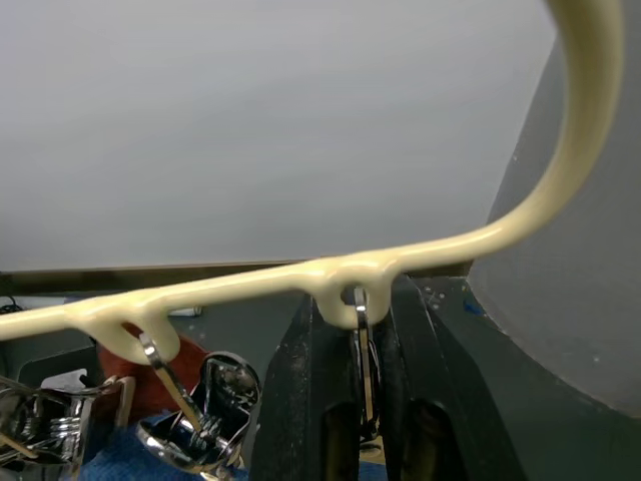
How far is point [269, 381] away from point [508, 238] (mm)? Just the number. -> 49
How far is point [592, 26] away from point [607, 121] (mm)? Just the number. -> 17
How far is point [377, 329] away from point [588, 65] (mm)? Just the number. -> 59
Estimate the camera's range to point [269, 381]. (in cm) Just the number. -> 6.5
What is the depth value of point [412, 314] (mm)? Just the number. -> 75
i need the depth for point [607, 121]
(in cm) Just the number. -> 7.1
